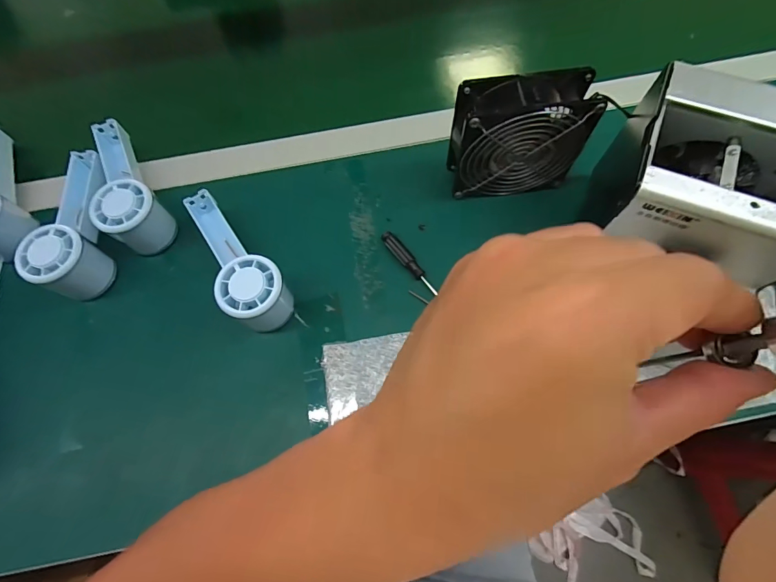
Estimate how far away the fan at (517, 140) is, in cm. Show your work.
Endpoints: (454, 108), (606, 108)
True size: about 14.5 cm
Apparent size = 606 - 454 = 152 px
Focal length: about 410 px
Depth = focal length * true size / apparent size = 410 * 14.5 / 152 = 39.1 cm
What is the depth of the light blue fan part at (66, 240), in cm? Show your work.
Endpoints: (73, 151), (73, 299)
True size: about 15.0 cm
Apparent size = 299 - 151 = 148 px
Depth = focal length * true size / apparent size = 410 * 15.0 / 148 = 41.6 cm
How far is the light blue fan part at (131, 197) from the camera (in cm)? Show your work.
Endpoints: (91, 125), (161, 252)
True size: about 15.1 cm
Apparent size = sqrt((161 - 91)^2 + (252 - 125)^2) = 145 px
Depth = focal length * true size / apparent size = 410 * 15.1 / 145 = 42.7 cm
